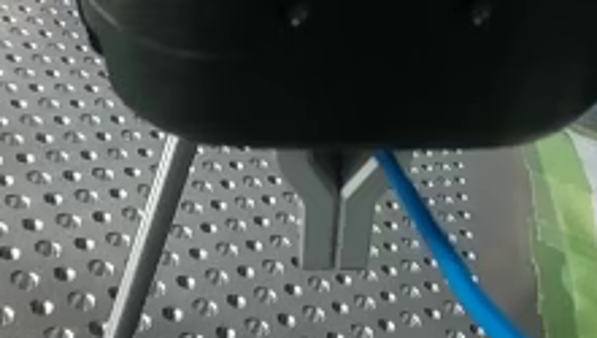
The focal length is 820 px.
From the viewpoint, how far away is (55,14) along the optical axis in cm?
46.2

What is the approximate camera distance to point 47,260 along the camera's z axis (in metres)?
0.28

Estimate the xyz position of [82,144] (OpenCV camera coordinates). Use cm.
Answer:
(-9.4, -1.1, 35.7)

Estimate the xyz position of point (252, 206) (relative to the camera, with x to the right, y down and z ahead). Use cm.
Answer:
(-2.1, 1.7, 36.5)

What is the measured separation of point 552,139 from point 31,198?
392mm

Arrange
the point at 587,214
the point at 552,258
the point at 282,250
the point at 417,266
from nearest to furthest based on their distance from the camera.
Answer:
1. the point at 282,250
2. the point at 417,266
3. the point at 552,258
4. the point at 587,214

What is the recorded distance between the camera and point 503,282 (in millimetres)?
386

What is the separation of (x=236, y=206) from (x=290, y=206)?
29 mm

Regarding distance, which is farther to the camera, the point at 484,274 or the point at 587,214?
the point at 587,214

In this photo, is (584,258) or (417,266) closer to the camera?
(417,266)

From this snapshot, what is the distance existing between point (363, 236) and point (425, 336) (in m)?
0.18

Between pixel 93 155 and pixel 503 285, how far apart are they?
19.7 centimetres

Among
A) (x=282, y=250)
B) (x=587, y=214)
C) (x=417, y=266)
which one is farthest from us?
(x=587, y=214)

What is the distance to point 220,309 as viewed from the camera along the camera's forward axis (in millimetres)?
294

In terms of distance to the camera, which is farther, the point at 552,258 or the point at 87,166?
the point at 552,258

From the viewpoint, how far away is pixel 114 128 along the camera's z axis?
0.38 m

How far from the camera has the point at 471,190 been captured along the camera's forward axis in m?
0.46

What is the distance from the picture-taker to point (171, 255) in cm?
31.4

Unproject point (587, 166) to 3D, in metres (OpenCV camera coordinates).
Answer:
(0.196, -0.002, 0.565)

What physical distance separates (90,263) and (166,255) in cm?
3.1

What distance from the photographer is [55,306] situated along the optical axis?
0.873ft

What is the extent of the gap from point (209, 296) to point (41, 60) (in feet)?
0.59

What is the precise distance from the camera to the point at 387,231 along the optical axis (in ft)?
1.27
